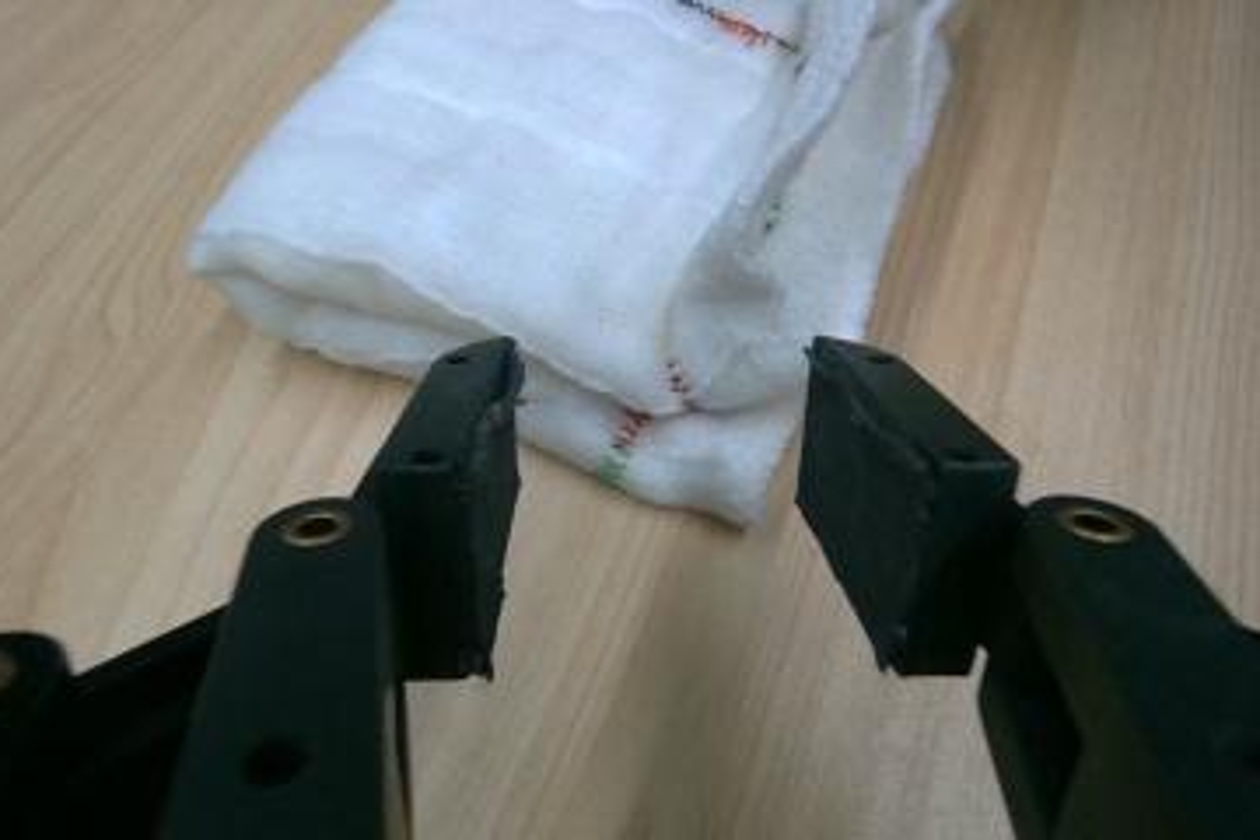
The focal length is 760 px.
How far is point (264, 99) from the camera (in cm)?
21.5
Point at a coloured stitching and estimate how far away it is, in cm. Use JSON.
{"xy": [757, 40], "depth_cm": 18.1}
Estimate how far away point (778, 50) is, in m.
0.180
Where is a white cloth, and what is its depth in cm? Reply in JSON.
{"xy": [582, 176], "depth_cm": 15.5}
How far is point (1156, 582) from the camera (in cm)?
6.5
